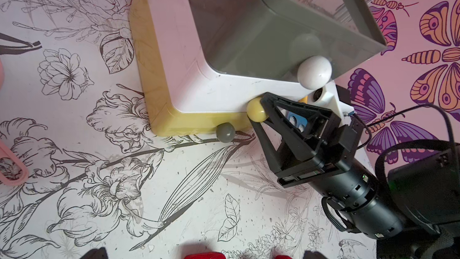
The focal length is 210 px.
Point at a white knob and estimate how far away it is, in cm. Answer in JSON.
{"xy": [315, 66], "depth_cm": 18.8}
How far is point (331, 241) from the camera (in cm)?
41.2
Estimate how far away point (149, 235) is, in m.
0.244
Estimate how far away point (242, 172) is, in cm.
34.6
